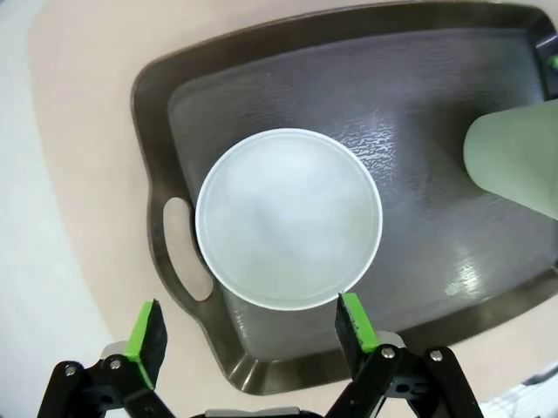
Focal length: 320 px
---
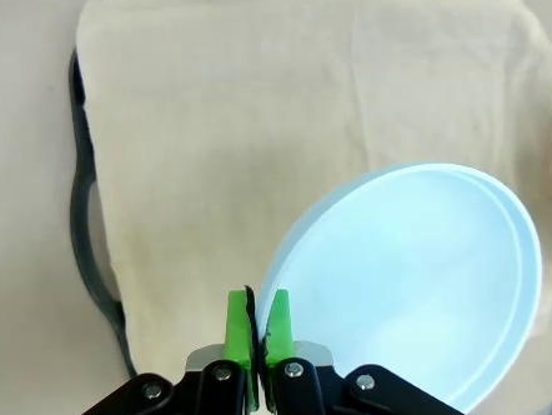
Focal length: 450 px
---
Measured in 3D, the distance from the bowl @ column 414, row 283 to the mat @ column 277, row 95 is 19.4 centimetres.
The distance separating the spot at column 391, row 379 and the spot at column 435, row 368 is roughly 8.8 centimetres.
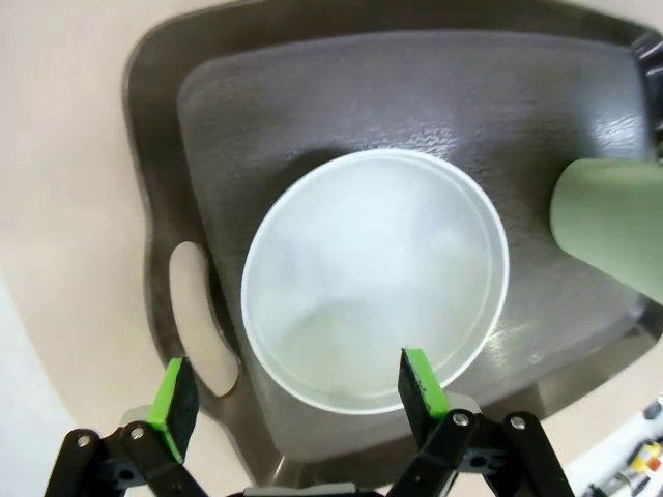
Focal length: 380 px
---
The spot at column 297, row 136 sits 17.5 centimetres from the camera.
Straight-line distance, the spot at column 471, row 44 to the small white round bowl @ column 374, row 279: 14.3 centimetres.
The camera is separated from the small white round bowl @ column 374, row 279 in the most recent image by 19.3 centimetres.
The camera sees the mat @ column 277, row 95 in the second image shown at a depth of 32.1 centimetres.
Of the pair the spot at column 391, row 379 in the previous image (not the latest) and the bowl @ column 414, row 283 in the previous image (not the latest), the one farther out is the bowl @ column 414, row 283 in the previous image (not the latest).
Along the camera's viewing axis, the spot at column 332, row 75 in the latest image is 17.0 centimetres out.
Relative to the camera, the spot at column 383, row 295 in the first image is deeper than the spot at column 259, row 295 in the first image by 5.3 centimetres.
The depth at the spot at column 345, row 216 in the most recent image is 18.2 centimetres.
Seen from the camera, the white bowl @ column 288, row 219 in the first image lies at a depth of 22.2 centimetres.
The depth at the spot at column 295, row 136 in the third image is 17.5 centimetres.
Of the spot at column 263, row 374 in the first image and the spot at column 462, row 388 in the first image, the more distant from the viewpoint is the spot at column 263, row 374 in the first image.
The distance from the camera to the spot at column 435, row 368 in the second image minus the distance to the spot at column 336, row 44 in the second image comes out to -14.9 centimetres.
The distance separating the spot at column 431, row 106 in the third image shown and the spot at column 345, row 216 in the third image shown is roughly 7.6 centimetres.
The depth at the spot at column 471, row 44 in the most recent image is 17.6 centimetres.
